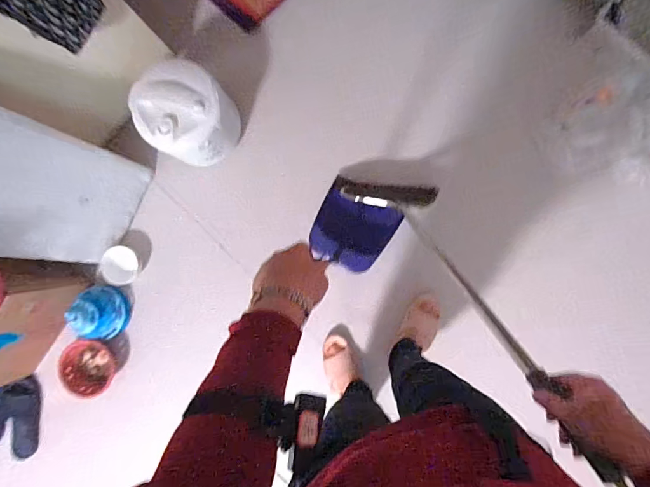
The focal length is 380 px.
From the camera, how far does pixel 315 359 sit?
1213 mm

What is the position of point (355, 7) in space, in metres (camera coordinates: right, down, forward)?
(0.101, -0.780, 1.251)

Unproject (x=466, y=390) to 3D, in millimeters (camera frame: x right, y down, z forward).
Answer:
(270, 279, 718)

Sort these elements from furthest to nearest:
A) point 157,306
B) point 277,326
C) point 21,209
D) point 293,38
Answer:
1. point 157,306
2. point 293,38
3. point 21,209
4. point 277,326

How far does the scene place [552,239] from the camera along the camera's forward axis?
129.8 cm

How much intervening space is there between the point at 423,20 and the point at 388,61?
0.162m

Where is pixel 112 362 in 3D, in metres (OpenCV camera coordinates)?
(-0.729, 0.407, 1.295)

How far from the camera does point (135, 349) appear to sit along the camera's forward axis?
1349 millimetres

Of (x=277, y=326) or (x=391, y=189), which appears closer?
(x=277, y=326)

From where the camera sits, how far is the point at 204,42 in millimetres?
1391

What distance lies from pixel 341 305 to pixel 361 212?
315 millimetres

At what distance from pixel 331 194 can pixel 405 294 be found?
1.343 ft

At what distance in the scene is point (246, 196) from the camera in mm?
1393

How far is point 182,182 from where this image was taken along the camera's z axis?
131.9cm

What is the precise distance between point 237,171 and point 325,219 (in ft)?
1.353

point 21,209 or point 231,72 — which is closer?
point 21,209

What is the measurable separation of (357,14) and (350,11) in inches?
1.02

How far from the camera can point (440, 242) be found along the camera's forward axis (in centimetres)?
149.6

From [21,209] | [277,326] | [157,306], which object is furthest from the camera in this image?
[157,306]

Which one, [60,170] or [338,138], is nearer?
[60,170]

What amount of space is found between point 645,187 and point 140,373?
1.844 meters

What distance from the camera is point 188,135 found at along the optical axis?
3.571 ft

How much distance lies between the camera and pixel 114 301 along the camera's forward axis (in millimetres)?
1259
